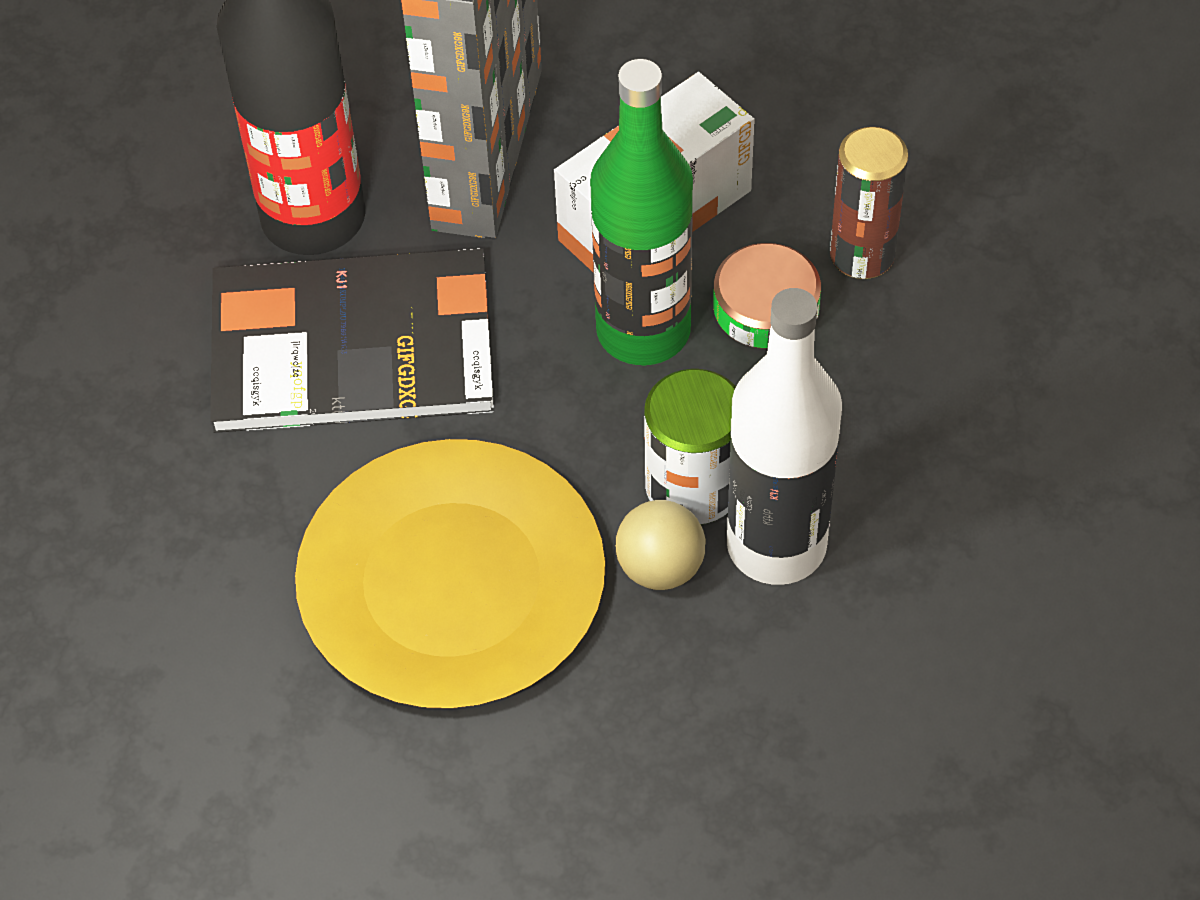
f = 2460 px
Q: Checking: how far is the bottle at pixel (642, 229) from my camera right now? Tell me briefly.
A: Roughly 5.9 ft.
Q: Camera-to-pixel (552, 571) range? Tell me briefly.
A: It's roughly 6.0 ft from the lens.
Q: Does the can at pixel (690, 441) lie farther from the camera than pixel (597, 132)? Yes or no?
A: No
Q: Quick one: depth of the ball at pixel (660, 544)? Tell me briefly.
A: It's roughly 5.9 ft from the lens.
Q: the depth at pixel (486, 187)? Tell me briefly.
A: Around 6.4 ft.
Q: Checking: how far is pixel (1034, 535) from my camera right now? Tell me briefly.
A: Around 6.1 ft.
